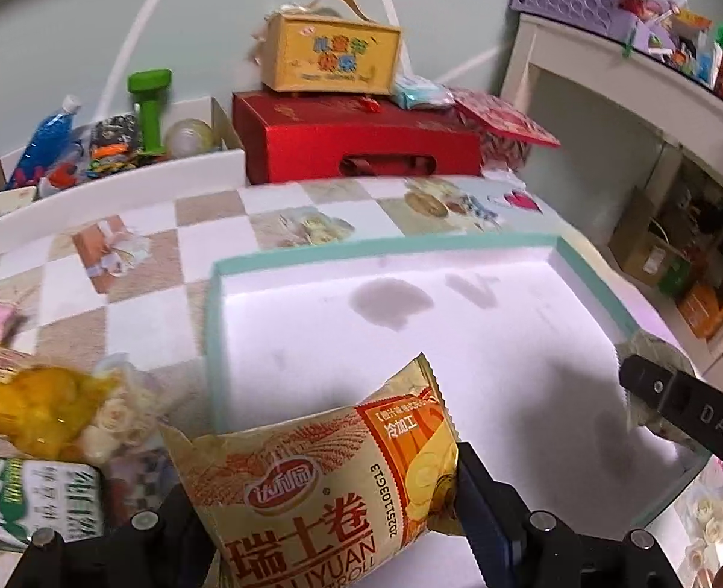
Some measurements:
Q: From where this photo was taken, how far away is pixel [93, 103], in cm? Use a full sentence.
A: The distance between the lens and pixel [93, 103] is 44 centimetres.
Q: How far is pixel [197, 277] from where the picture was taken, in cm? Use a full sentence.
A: The estimated depth of pixel [197, 277] from the camera is 25 centimetres.
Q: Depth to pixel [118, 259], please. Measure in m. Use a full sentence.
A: The range from the camera to pixel [118, 259] is 0.25 metres.
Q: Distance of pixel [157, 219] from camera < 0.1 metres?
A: no
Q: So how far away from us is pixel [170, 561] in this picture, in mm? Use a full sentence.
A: From the lens, pixel [170, 561] is about 56 millimetres away.
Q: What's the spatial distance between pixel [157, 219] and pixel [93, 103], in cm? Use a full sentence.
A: The estimated distance from pixel [93, 103] to pixel [157, 219] is 40 centimetres.
